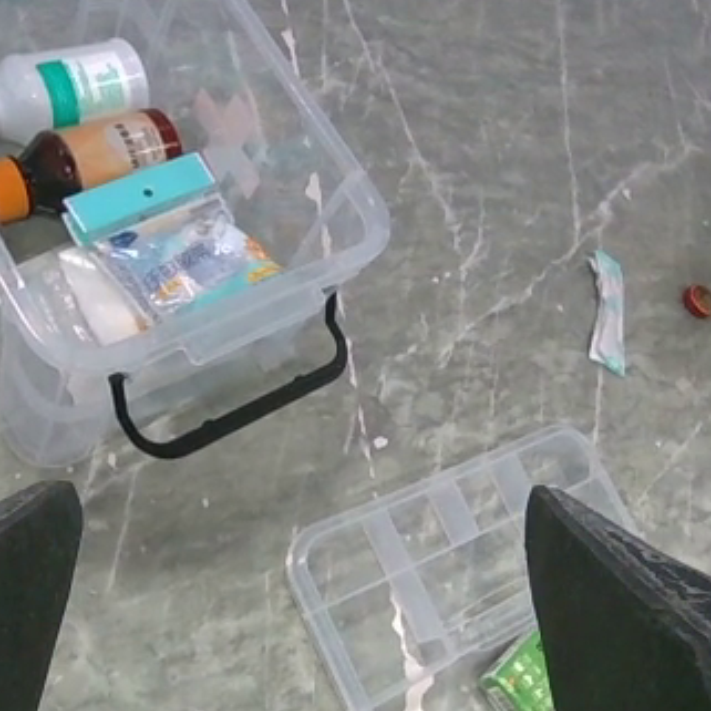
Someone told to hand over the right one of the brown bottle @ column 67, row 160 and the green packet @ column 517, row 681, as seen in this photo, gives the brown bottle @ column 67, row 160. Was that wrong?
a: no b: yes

b

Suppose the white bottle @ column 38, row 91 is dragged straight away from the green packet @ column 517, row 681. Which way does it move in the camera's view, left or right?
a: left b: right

a

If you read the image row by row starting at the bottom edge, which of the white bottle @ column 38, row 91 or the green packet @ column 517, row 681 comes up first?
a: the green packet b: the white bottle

a

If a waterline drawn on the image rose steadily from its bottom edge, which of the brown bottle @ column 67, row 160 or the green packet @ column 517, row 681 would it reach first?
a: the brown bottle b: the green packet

b

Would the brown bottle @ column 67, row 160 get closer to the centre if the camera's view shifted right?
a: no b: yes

a

